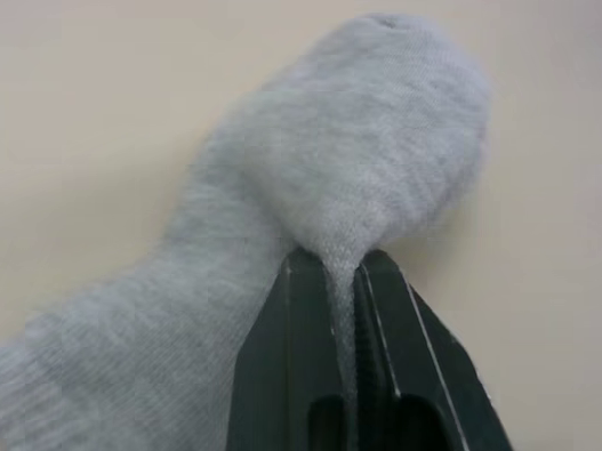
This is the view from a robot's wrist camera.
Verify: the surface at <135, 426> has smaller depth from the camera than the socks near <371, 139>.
Yes
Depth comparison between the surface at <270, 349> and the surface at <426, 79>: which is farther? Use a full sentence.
Between the surface at <270, 349> and the surface at <426, 79>, the more distant from the lens is the surface at <426, 79>.
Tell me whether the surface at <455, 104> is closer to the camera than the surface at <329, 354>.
No
